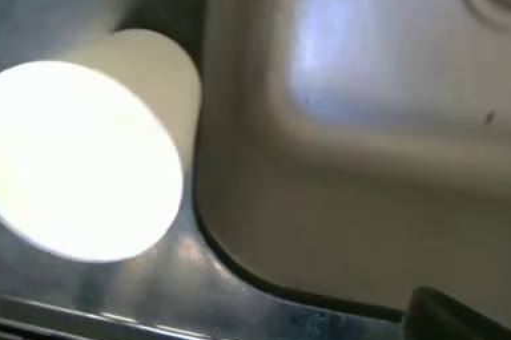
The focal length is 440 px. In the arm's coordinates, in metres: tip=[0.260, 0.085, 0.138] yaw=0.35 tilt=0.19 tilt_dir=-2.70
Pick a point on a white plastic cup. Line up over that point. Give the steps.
White plastic cup: pixel (97, 97)
Going straight down, the gripper lands at: (253, 91)
Error right in the picture ~ -0.036 m
Error up in the picture ~ 0.029 m
Picture right, in the arm's axes = (cos(yaw), sin(yaw)) = (cos(0.35), sin(0.35)) = (0.939, 0.343)
Picture up, in the arm's axes = (-sin(yaw), cos(yaw)) = (-0.343, 0.939)
Move = error right * picture right + error up * picture up = -0.036 * (0.939, 0.343) + 0.029 * (-0.343, 0.939) = (-0.044, 0.015) m
Goal = tip + move = (0.260, 0.085) + (-0.044, 0.015) = (0.216, 0.100) m
Distance to move = sqrt((-0.044)**2 + 0.015**2) = 0.046 m
Lined up already (within 0.02 m)? 0.046 >= 0.02, so no
